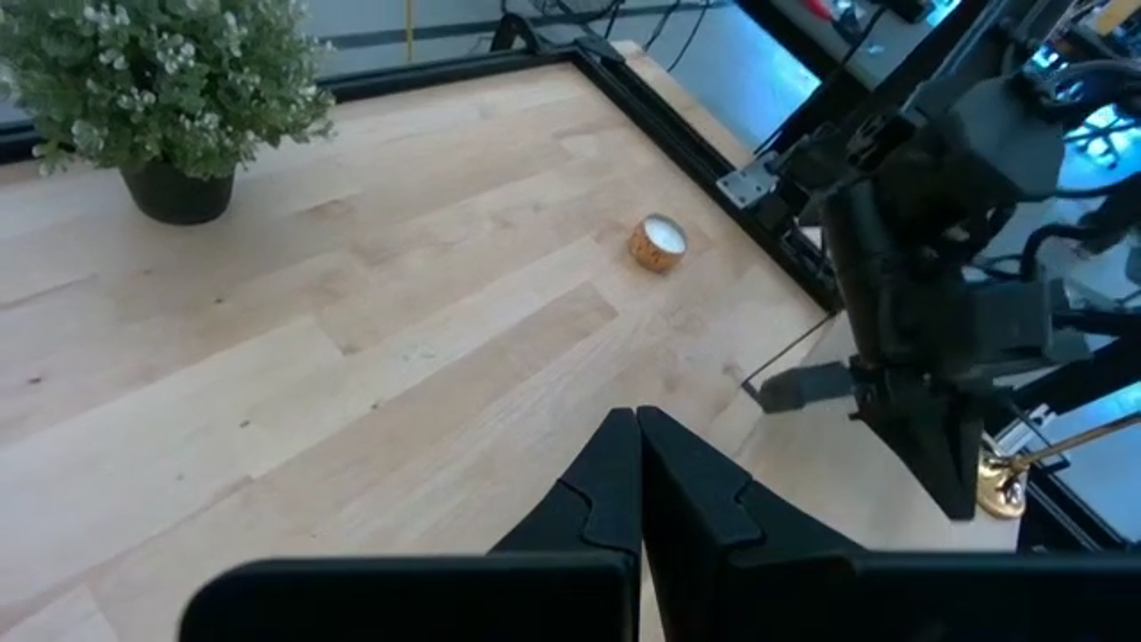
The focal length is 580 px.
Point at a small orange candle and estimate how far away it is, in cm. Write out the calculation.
Pixel: (658, 245)
Endpoints: (635, 227), (681, 261)
Size in the image = √((681 − 635)² + (261 − 227)²) = 57 px
True size ≈ 6.3 cm
Distance from the camera = focal length × true size ÷ size in the image = 580 × 6.3 ÷ 57 = 64.1 cm
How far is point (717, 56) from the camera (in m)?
3.067
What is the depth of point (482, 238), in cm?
57.3
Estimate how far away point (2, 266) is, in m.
0.379
